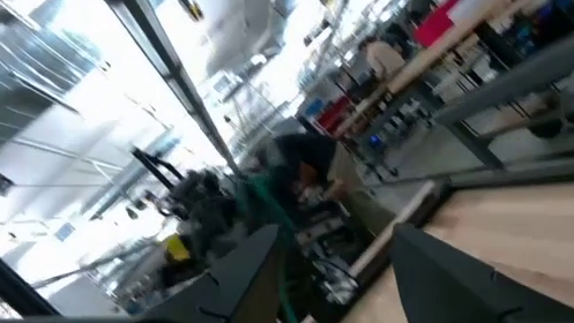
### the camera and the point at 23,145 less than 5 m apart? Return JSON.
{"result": true}

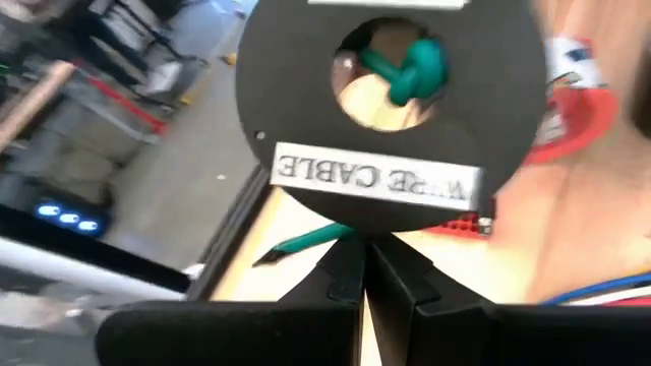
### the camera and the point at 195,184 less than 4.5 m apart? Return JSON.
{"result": true}

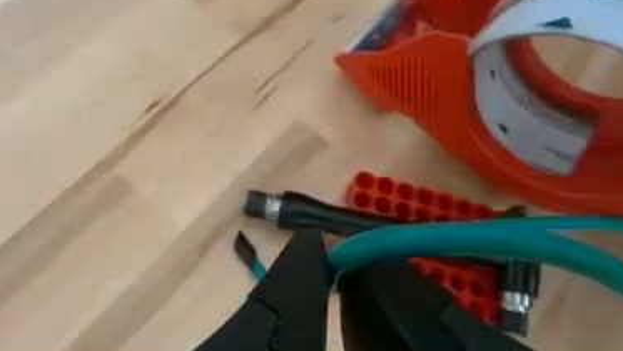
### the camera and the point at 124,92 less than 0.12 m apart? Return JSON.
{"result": false}

